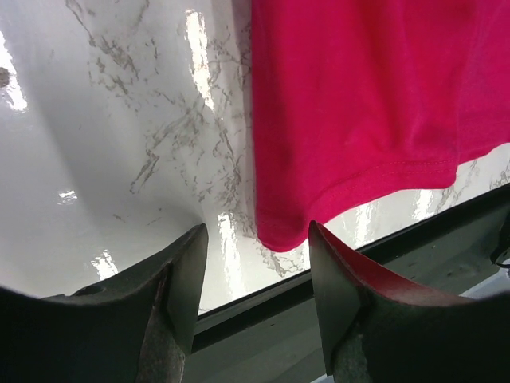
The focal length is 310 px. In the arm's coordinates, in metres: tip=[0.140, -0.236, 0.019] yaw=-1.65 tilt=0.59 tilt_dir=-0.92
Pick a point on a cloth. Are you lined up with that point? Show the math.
Cloth: pixel (379, 95)
Spot straight below the gripper: (244, 218)
Gap right in the image ≈ 0.063 m
Gap up in the image ≈ 0.058 m
Image right, in the arm's axes = (cos(yaw), sin(yaw)) = (cos(-1.65), sin(-1.65)) = (-0.079, -0.997)
Image up, in the arm's axes = (-sin(yaw), cos(yaw)) = (0.997, -0.079)
Move = gap right × image right + gap up × image up = 0.063 × (-0.079, -0.997) + 0.058 × (0.997, -0.079) = (0.053, -0.067) m
Goal = tip + move = (0.140, -0.236) + (0.053, -0.067) = (0.193, -0.303) m
Length of the move = √(0.053² + (-0.067)²) = 0.085 m
Lined up (within 0.02 m)? 0.085 ≥ 0.02, so no
